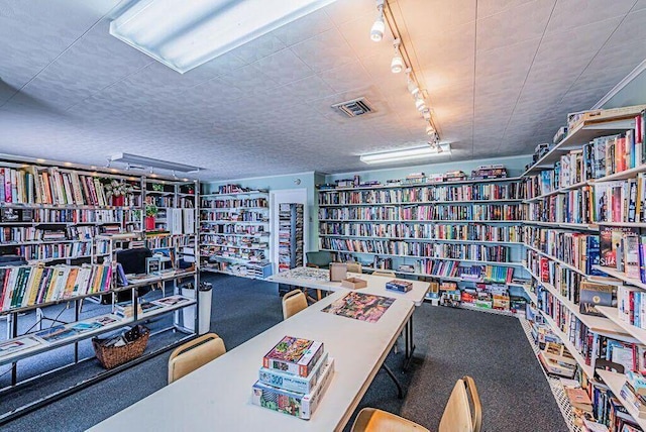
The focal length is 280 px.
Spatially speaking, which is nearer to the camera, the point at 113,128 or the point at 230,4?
the point at 230,4

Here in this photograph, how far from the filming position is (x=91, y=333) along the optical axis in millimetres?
2514

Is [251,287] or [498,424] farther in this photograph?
[251,287]

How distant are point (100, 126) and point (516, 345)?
5.30 meters

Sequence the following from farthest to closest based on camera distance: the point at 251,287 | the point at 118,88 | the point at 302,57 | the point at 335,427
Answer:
1. the point at 251,287
2. the point at 118,88
3. the point at 302,57
4. the point at 335,427

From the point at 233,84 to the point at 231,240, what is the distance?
18.3 feet

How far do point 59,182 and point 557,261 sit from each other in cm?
444

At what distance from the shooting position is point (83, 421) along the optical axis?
2.07m

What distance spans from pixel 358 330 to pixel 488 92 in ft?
6.92

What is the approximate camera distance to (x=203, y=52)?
1.59 m

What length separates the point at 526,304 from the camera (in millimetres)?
4141

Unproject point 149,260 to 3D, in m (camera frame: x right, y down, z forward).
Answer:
(-2.10, 0.55, 3.37)

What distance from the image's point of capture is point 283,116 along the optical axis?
274 centimetres

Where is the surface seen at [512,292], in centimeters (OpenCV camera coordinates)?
(304, 123, 447)

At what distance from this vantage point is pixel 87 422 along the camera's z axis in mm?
2057

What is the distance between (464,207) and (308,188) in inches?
120

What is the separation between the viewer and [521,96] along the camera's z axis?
2312 mm

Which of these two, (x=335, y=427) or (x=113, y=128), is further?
(x=113, y=128)

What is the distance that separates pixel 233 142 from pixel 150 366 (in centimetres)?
270

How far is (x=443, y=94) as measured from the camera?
229 cm

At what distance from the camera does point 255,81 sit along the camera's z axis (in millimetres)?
2045

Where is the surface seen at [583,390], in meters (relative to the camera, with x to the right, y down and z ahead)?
(2.09, 1.39, 2.22)

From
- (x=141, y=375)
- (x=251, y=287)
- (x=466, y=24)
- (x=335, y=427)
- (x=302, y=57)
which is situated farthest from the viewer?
(x=251, y=287)
